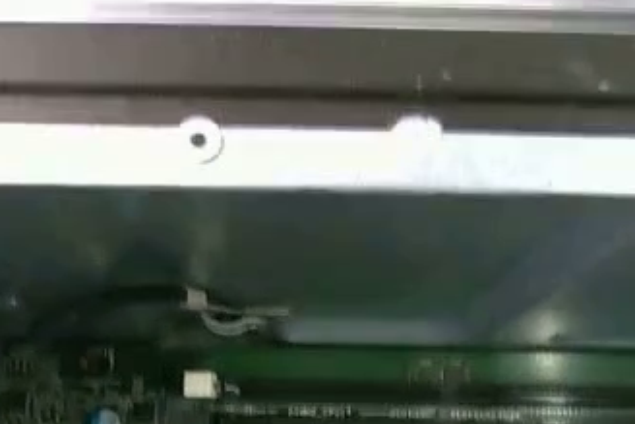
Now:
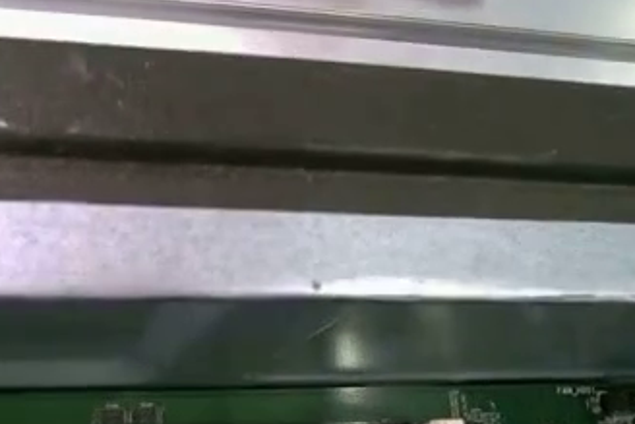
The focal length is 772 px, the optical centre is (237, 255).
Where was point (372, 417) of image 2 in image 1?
out of view
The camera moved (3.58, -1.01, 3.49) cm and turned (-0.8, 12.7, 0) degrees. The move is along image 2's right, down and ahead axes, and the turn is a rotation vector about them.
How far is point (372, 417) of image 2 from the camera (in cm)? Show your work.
Match in image 1: out of view, so can't triangulate
Depth by eye ≈ 20.6 cm
